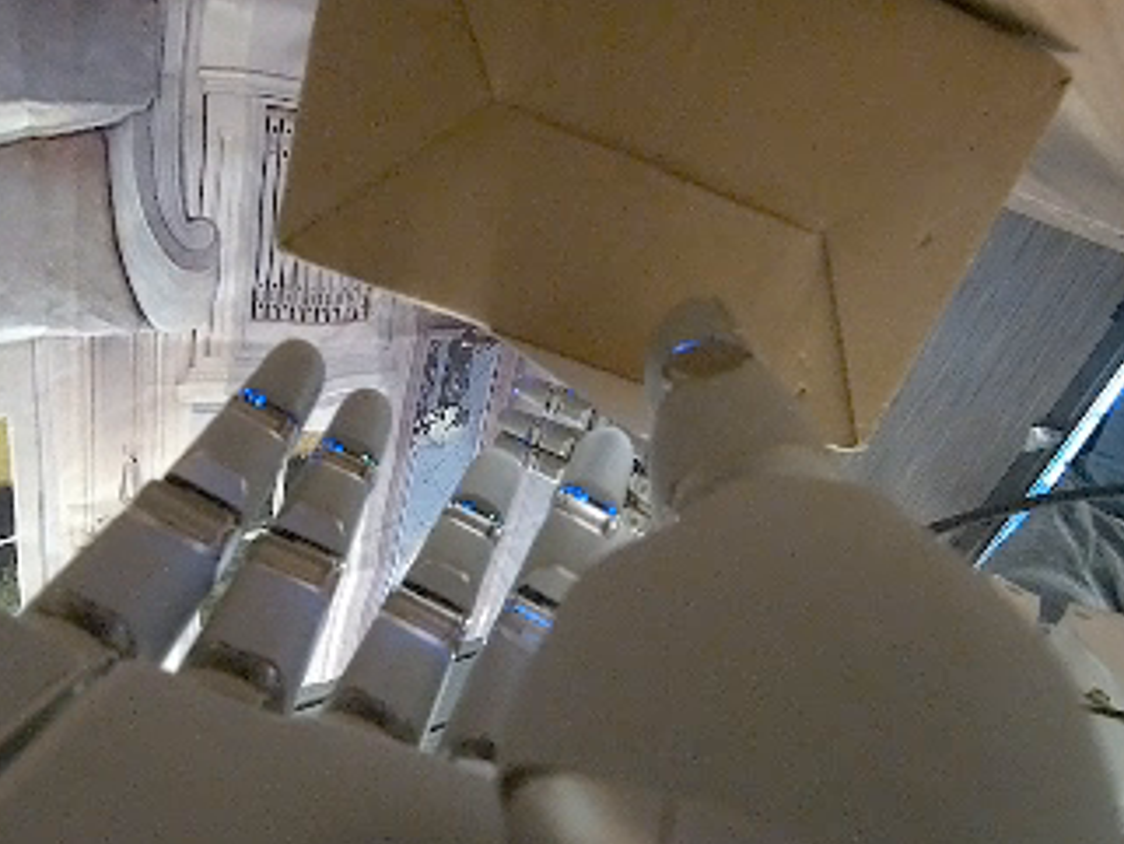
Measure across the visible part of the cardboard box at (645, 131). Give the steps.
Physical size ≈ 14.4 cm
Edge pixels: (322, 0), (968, 262)
Size in pixels = sqrt((968 - 322)^2 + (262 - 0)^2) = 697 px
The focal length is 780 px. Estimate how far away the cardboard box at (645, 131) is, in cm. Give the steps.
Depth = focal length * physical size / size in pixels = 780 * 14.4 / 697 = 16.1 cm
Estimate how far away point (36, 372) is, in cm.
69.3
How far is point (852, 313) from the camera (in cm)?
17.5
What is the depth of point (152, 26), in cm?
60.6
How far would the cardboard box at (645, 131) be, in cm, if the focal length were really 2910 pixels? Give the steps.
Depth = focal length * physical size / size in pixels = 2910 * 14.4 / 697 = 60.1 cm
